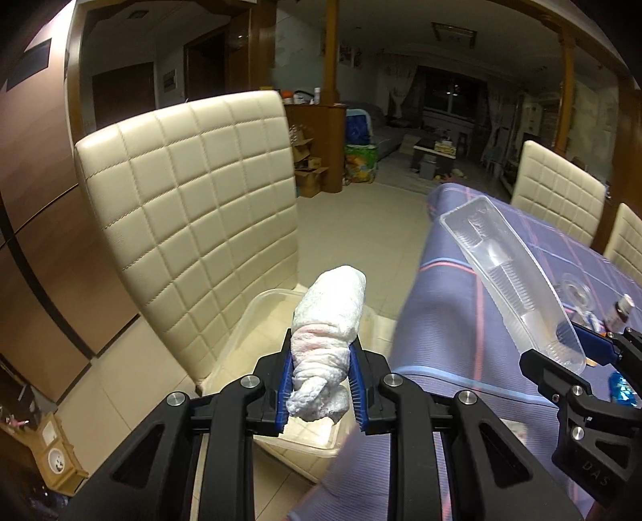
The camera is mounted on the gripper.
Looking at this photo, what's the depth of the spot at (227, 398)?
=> 67 millimetres
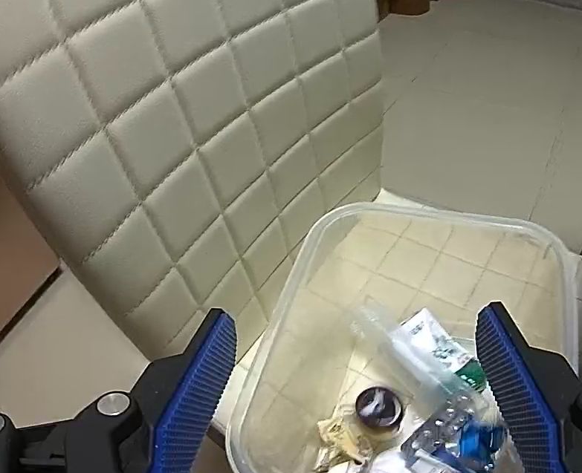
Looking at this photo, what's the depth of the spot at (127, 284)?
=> 322 millimetres
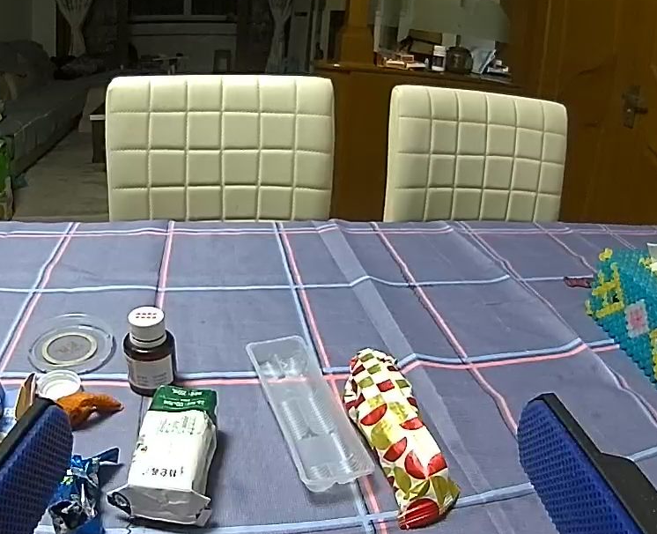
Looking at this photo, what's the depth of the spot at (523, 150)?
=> 1013 millimetres
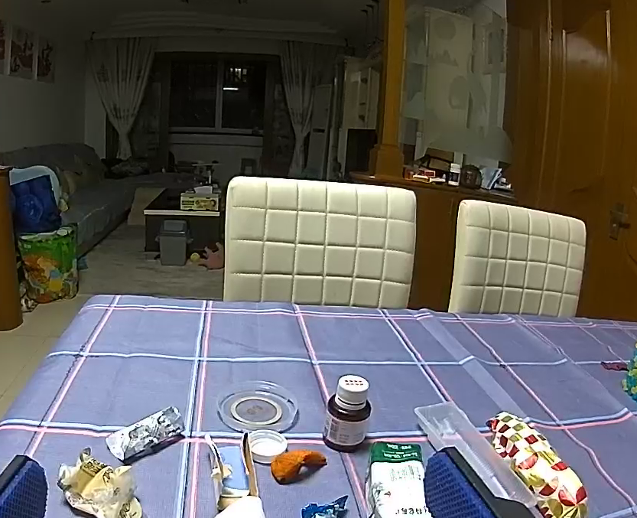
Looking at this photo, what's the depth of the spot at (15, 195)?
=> 2405 millimetres
